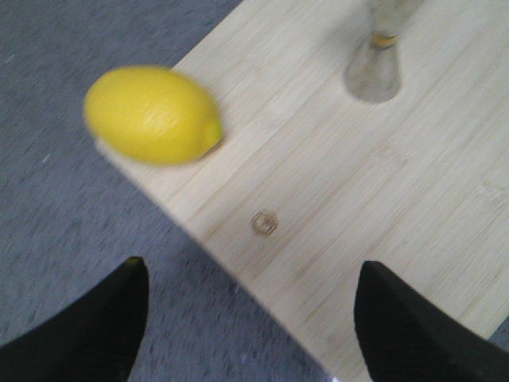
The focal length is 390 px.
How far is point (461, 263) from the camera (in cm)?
23.8
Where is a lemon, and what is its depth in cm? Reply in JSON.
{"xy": [149, 111], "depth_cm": 23.0}
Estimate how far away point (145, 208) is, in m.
0.292
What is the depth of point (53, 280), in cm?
28.4
